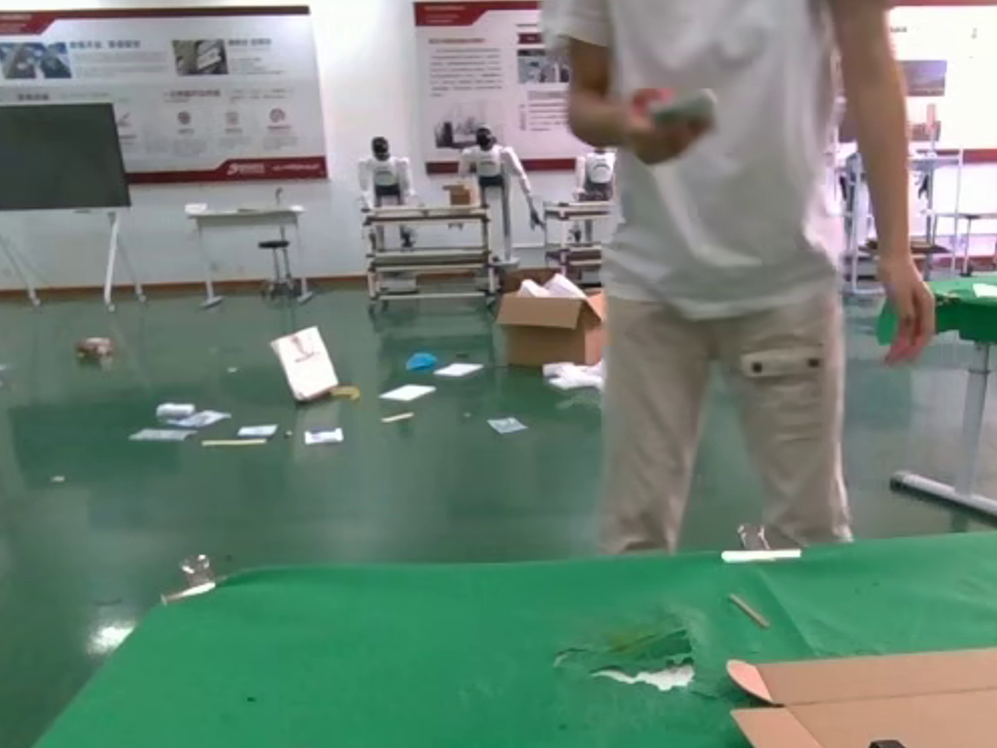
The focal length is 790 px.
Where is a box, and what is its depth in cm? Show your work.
Location: (549, 330)
Edge pixels: (550, 298), (550, 362)
Span in the image = 362 - 298 = 64 px
Actual span ≈ 37.8 cm
Depth = focal length × actual span / span in the image = 790 × 37.8 / 64 = 466.6 cm
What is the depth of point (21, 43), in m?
6.684
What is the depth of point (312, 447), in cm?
350.7
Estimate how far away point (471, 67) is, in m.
7.504
